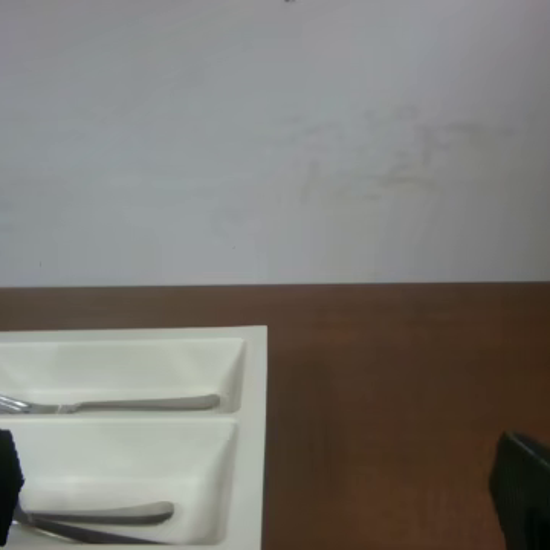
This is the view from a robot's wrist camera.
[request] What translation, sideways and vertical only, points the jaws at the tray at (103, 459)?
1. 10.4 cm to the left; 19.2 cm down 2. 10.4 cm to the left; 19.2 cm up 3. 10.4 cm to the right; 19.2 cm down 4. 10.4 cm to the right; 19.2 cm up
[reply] 1
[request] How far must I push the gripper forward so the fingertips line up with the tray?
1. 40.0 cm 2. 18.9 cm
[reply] 2
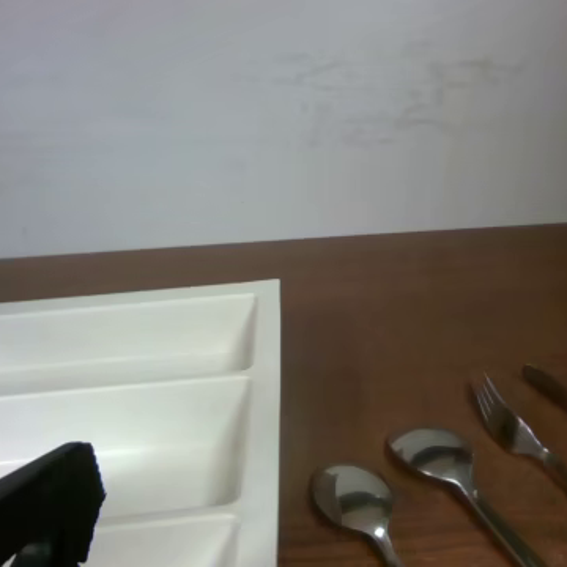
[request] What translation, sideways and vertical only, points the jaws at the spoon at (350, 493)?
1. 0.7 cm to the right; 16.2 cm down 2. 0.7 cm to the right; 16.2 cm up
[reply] 1
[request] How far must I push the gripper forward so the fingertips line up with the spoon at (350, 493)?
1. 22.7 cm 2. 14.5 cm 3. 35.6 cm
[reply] 2
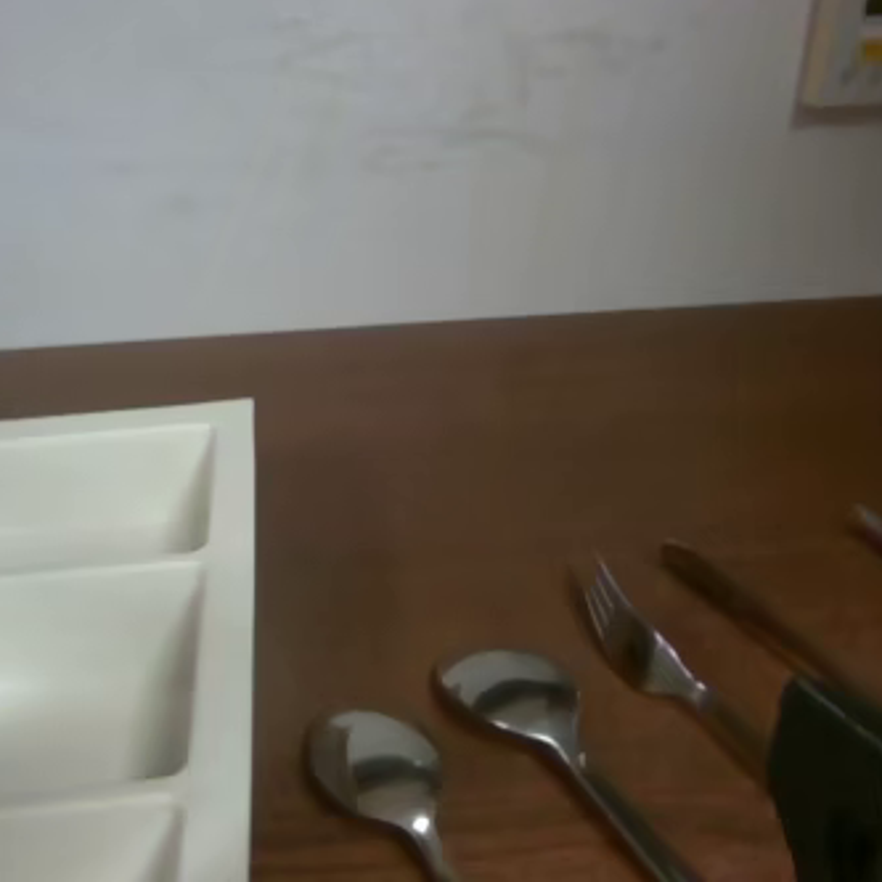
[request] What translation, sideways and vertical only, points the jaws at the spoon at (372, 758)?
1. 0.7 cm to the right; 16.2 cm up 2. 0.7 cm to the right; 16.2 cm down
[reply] 2
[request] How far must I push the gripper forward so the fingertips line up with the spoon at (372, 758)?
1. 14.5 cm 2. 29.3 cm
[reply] 1
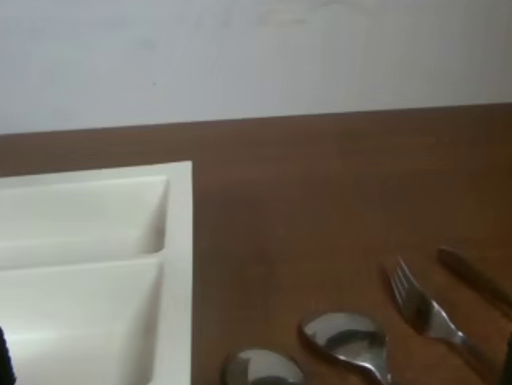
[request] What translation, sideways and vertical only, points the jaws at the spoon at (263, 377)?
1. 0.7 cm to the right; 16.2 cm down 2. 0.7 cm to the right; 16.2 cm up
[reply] 1
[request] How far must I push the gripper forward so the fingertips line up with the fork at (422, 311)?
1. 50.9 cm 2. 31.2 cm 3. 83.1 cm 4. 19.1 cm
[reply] 4
